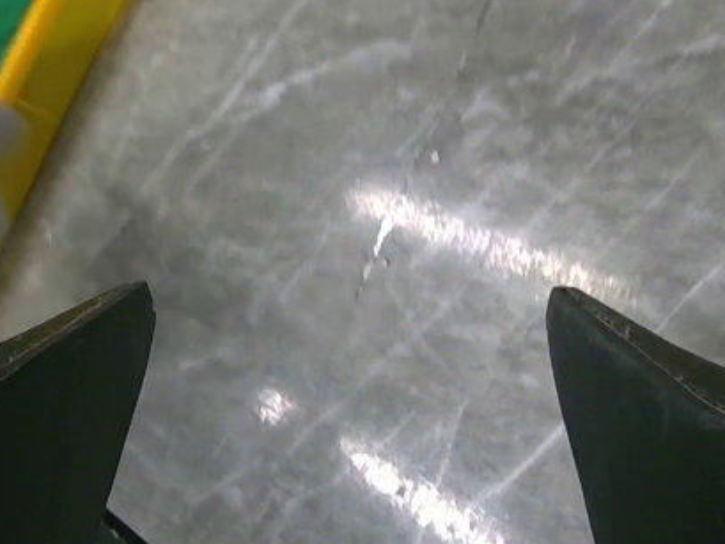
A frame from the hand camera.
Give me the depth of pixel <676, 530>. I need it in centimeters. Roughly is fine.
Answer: 9 centimetres
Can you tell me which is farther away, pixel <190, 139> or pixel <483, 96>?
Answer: Pixel <190, 139>
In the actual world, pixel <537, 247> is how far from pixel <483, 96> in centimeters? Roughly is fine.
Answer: 9 centimetres
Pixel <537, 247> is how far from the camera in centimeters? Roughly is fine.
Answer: 33 centimetres
